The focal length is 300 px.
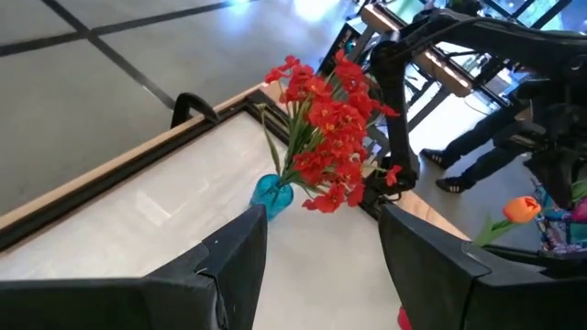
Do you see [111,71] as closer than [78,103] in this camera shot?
No

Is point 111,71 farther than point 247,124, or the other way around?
point 111,71

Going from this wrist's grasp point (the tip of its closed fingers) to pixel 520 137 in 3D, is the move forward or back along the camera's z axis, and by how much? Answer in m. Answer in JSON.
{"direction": "forward", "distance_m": 0.301}

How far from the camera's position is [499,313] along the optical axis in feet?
0.169

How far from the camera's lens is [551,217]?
271.7 cm

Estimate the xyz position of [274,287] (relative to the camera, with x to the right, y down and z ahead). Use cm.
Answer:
(-3.8, 20.5, 50.7)

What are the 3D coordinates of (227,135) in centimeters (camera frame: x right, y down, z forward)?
(-15.5, -7.3, 66.1)

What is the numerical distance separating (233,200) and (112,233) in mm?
205

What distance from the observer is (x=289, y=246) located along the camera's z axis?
56.7 cm

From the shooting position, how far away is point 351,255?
616 mm

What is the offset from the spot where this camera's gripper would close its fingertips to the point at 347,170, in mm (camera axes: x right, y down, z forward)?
(47, -16, 226)

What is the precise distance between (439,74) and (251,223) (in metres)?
1.818

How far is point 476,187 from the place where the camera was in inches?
106.34

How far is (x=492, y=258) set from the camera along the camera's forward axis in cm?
6.6

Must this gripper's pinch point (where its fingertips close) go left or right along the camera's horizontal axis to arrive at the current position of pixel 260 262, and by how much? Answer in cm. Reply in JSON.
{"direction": "left", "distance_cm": 2.1}

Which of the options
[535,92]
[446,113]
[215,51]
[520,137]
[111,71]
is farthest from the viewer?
[446,113]

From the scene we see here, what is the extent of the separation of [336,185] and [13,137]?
1.610 metres

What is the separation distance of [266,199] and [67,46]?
1.881 m

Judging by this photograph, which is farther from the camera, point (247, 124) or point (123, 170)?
point (247, 124)

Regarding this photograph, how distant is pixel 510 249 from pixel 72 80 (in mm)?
2011

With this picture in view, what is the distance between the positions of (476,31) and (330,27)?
3.320m

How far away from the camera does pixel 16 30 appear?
1606 mm

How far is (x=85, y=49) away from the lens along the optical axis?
173.8 cm

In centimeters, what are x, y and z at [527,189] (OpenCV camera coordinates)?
(246.3, 22.9, 313.3)

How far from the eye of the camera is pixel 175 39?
7.022ft

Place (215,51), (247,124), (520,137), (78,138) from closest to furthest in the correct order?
(520,137) < (247,124) < (78,138) < (215,51)

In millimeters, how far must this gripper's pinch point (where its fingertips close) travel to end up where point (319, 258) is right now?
498
